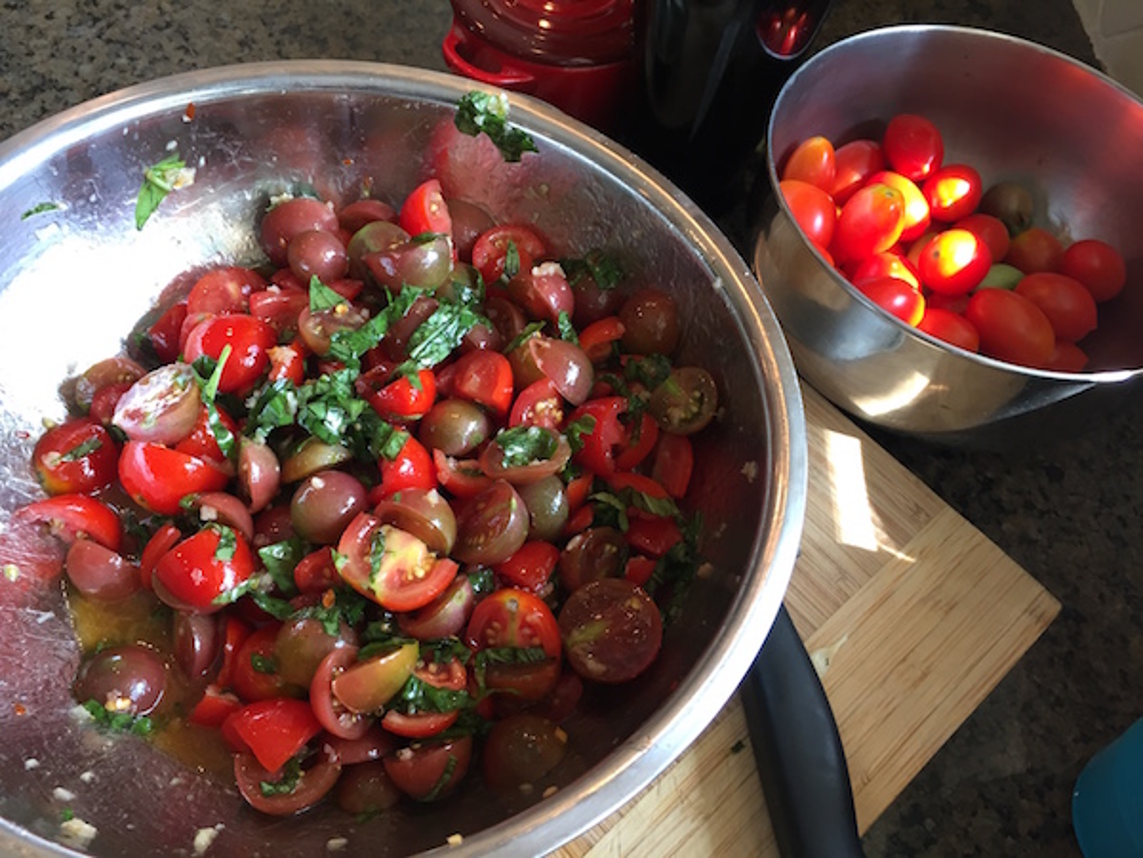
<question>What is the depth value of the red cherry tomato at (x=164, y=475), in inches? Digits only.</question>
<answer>15.1</answer>
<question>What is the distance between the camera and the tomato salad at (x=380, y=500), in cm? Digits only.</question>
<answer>38.8</answer>
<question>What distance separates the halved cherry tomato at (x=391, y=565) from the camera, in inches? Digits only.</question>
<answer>14.5</answer>
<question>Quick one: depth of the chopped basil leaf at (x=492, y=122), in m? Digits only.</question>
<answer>0.422</answer>
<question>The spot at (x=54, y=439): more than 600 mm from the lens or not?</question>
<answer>no</answer>
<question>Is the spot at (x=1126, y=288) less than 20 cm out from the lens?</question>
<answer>no</answer>
